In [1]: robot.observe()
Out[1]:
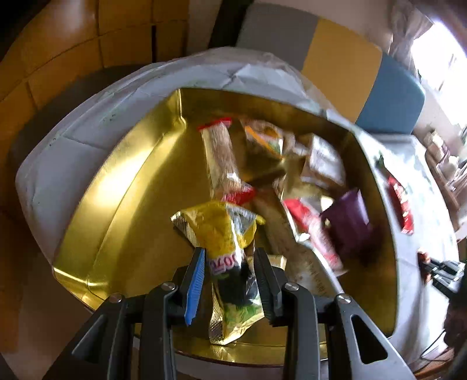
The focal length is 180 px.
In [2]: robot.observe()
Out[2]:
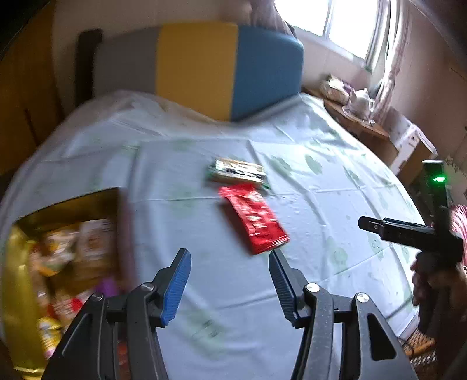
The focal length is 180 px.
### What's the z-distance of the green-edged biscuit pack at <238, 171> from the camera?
Estimated at 31.2 cm.

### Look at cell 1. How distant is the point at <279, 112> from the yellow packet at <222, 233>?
Approximately 19.9 cm.

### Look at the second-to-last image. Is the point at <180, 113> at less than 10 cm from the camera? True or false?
false

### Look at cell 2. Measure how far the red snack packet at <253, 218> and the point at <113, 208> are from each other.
Just about 20.1 cm.

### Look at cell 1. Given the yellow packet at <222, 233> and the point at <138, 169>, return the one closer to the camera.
The nearer one is the yellow packet at <222, 233>.

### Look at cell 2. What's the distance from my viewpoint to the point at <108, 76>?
That's 56.6 cm.

